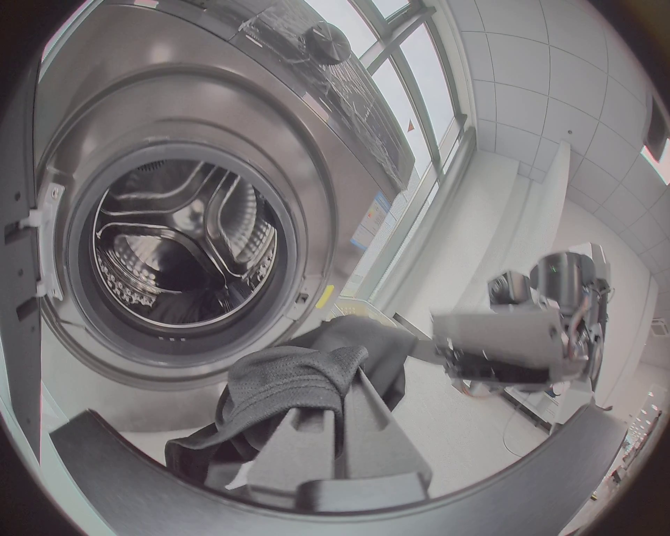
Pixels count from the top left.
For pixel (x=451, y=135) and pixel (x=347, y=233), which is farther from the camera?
Pixel (x=451, y=135) is the farther one.
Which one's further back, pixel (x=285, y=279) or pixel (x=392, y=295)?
Pixel (x=392, y=295).
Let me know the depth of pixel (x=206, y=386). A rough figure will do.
Depth: 27 centimetres.
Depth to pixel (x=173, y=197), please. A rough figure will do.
Roughly 31 centimetres.
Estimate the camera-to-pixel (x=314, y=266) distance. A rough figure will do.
Looks like 32 centimetres.
